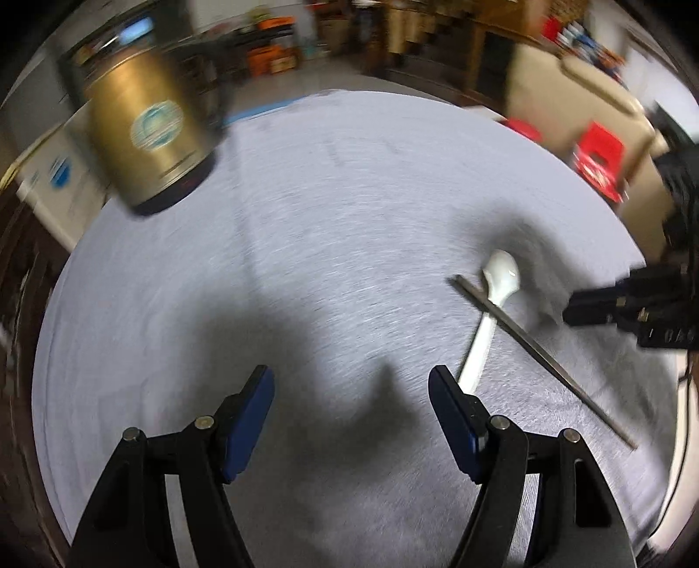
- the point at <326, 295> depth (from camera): 7.6 inches
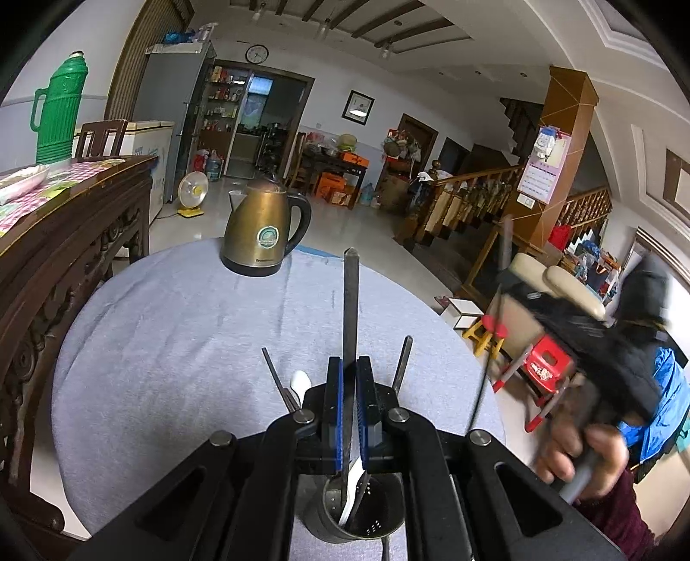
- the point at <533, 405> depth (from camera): 56.7 inches
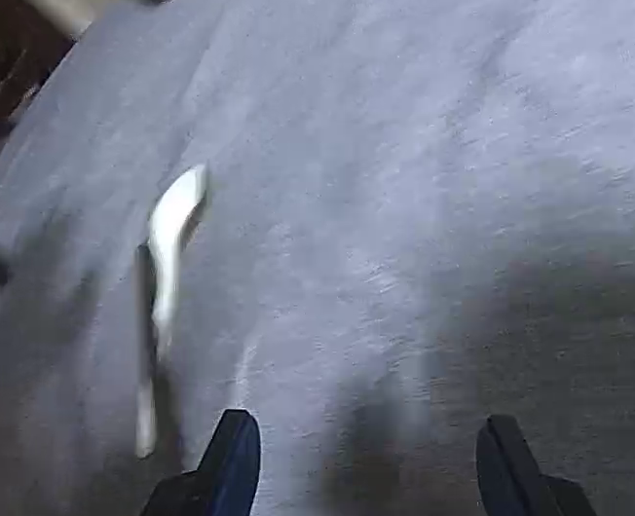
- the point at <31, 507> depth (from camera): 10.4 inches
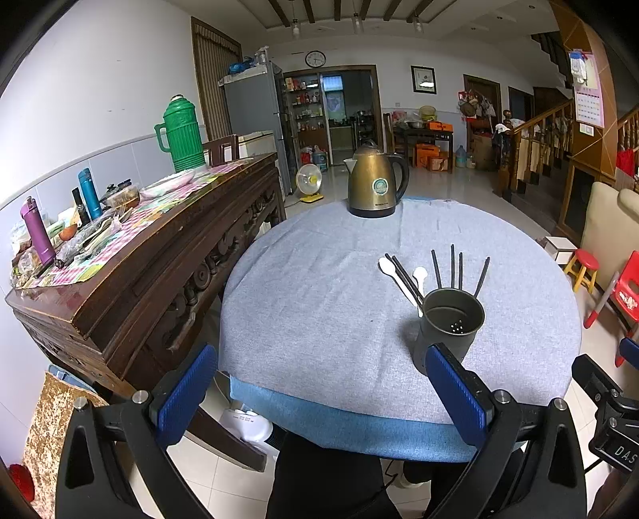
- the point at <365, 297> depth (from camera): 17.8 inches
